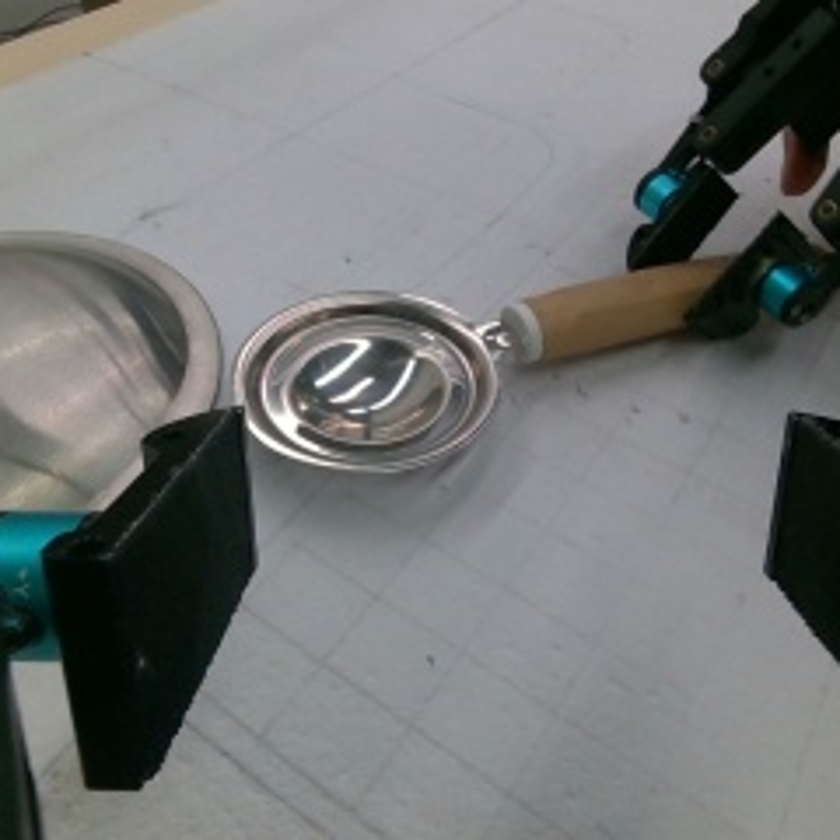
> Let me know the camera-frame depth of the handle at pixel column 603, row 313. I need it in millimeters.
Maybe 224 millimeters.
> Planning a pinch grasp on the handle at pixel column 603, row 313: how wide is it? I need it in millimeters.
Maybe 19 millimeters.
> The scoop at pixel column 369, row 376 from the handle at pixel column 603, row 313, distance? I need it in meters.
Somewhere around 0.072 meters.
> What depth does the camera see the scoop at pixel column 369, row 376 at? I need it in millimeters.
Roughly 213 millimeters.
